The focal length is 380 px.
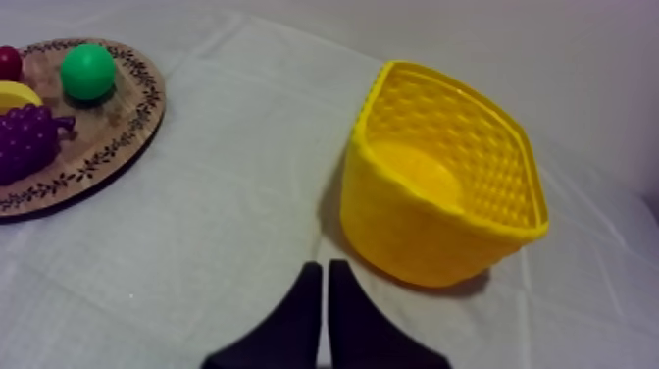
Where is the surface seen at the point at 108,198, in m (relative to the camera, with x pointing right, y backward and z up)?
(-0.206, -0.293, -0.011)

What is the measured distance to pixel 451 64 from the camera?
23.94 inches

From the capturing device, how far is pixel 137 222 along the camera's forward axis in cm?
28.9

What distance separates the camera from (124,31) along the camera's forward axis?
474 millimetres

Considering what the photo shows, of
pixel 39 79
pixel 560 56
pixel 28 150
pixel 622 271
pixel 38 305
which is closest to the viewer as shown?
pixel 38 305

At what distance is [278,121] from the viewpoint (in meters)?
0.438

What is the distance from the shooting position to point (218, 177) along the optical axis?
35.2 cm

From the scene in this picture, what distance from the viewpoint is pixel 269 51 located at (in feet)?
1.771

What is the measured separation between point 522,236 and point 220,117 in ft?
1.092

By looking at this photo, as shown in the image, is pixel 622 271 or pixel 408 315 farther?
pixel 622 271

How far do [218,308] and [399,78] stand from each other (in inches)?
11.50

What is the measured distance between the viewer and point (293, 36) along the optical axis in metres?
0.592

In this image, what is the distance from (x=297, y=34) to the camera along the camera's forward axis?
601 mm

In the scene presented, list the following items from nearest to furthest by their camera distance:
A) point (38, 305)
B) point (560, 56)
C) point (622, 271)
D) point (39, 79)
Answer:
point (38, 305) → point (39, 79) → point (622, 271) → point (560, 56)

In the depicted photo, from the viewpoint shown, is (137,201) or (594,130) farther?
(594,130)

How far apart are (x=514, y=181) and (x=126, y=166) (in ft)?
1.266

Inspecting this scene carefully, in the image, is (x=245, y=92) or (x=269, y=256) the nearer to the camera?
(x=269, y=256)

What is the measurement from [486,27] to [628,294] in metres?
0.469

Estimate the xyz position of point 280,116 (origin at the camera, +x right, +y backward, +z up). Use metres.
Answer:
(-0.070, -0.445, 0.083)

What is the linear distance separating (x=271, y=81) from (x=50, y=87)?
0.289 m

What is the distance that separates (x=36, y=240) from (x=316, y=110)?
13.88 inches

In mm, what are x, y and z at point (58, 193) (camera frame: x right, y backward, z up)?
(-242, -262, -7)

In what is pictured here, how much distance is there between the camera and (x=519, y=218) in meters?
0.329
